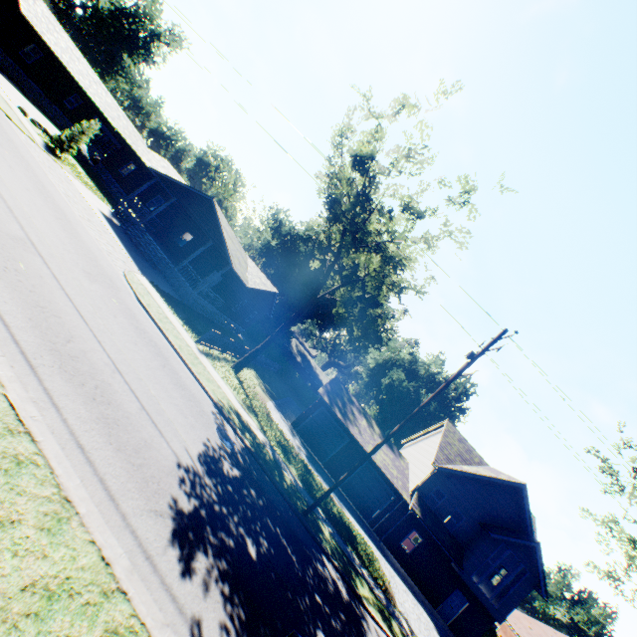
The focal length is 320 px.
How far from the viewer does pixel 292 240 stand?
4709cm

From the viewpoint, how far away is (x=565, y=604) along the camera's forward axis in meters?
78.0

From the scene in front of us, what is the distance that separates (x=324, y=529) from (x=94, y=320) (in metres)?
12.6

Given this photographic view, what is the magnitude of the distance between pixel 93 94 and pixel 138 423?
43057 millimetres

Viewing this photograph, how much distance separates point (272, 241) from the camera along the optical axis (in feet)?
178

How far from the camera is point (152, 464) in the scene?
7.17m

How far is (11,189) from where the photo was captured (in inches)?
440

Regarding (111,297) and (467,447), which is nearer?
(111,297)

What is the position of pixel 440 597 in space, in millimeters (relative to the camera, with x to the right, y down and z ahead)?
(8996, 20599, 23500)

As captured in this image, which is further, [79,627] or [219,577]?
[219,577]

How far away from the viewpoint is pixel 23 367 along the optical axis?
593 cm

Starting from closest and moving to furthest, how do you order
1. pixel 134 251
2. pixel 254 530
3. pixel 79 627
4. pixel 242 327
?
pixel 79 627, pixel 254 530, pixel 134 251, pixel 242 327

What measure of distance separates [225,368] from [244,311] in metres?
13.9

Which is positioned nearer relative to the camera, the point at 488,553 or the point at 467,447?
the point at 488,553

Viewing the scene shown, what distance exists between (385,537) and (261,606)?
21.4 m

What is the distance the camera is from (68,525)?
444 cm

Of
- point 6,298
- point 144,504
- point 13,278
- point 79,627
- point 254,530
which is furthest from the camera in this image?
point 254,530

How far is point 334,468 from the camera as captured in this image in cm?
2556

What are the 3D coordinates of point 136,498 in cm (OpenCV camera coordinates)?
(-345, 342, 605)

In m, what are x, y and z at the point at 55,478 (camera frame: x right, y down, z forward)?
(-3.94, 2.39, 4.77)

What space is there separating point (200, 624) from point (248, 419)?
1092 centimetres

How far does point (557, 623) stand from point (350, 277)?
324 feet

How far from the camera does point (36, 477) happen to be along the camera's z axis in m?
4.53
